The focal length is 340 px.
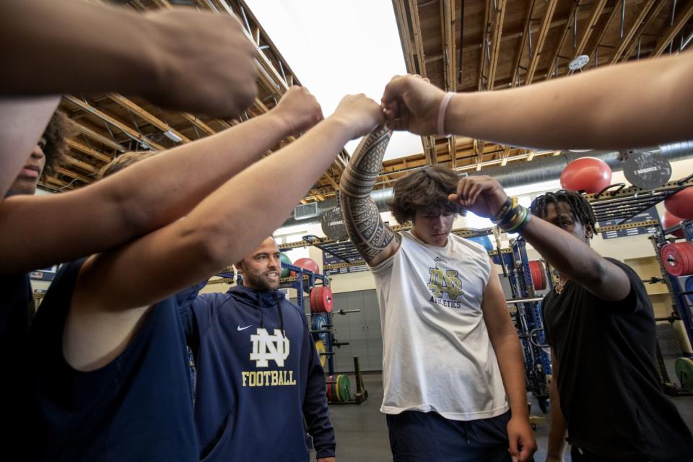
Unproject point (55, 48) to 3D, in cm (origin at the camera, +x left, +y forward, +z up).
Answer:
(23, 27, 15)

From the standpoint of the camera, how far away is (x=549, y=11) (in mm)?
3908

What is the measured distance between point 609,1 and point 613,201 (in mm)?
2529

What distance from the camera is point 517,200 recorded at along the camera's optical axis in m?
1.13

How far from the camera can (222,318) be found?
179cm

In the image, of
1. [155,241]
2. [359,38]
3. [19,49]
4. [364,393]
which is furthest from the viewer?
[364,393]

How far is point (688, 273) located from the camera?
438 cm

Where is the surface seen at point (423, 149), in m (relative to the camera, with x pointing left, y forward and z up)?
(-1.51, 6.70, 1.60)

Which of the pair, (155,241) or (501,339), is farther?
(501,339)

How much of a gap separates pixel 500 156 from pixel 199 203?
342 inches

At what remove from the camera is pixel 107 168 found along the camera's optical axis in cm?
90

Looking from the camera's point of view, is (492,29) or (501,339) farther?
(492,29)

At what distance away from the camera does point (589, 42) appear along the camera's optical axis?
201 inches

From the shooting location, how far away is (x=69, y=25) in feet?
0.91

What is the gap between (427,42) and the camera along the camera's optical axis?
472cm

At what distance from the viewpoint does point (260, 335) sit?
181 centimetres

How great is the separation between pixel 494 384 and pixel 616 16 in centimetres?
560

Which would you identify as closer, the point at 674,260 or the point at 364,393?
the point at 674,260

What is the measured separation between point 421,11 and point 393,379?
4.45 meters

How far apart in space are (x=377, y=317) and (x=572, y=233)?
8.41 metres

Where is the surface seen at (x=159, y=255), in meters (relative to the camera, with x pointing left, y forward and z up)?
(0.25, 0.46, -0.03)

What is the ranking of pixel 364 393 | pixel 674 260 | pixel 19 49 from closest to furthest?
pixel 19 49
pixel 674 260
pixel 364 393

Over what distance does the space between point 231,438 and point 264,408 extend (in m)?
0.20
